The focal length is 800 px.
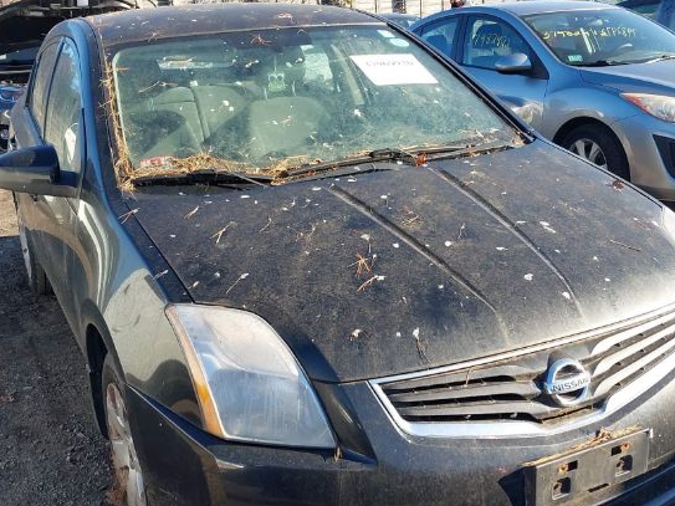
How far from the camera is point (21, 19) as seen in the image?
9.56 meters

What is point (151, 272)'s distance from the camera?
89.5 inches

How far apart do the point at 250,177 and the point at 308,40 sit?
3.20 ft

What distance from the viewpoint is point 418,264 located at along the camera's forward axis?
2.26 metres

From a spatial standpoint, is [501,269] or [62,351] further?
[62,351]

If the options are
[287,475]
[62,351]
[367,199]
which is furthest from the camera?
[62,351]

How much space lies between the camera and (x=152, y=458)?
6.96ft

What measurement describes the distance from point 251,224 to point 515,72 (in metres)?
4.58

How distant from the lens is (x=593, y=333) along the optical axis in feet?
6.87

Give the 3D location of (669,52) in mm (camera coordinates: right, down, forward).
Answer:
(2749, -1657, 6598)

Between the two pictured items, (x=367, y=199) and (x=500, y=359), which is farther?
(x=367, y=199)

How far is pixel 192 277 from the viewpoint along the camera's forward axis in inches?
87.1

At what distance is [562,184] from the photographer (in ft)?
9.33

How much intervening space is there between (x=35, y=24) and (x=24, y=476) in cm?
791

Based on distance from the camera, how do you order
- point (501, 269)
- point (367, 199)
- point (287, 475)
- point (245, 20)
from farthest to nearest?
point (245, 20), point (367, 199), point (501, 269), point (287, 475)

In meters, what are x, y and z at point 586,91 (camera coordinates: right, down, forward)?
(1.88, -1.22, 6.01)

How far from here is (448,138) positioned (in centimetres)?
324

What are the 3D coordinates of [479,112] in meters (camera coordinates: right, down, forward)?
(0.62, -0.61, 3.47)

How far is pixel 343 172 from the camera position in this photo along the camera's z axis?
2919 millimetres

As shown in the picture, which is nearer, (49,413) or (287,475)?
(287,475)

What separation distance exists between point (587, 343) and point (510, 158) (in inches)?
46.1

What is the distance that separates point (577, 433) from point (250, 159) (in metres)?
1.56

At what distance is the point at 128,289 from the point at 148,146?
738 mm
